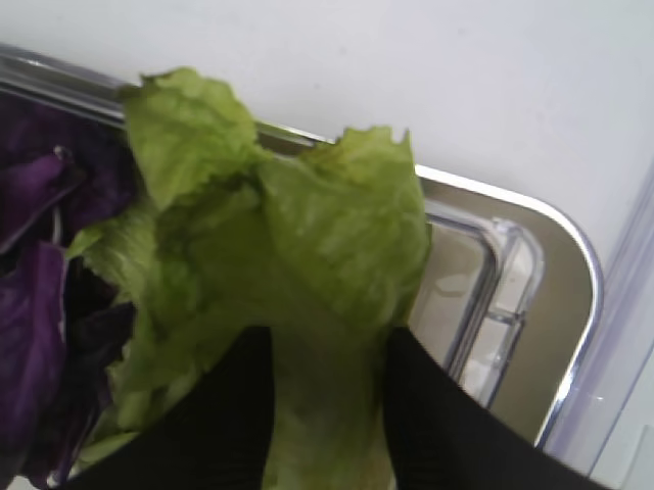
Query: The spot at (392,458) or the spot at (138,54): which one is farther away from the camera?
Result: the spot at (138,54)
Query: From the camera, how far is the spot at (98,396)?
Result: ~15.1 centimetres
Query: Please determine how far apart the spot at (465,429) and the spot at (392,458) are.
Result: ~2.9 centimetres
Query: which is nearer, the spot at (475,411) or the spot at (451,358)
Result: the spot at (475,411)
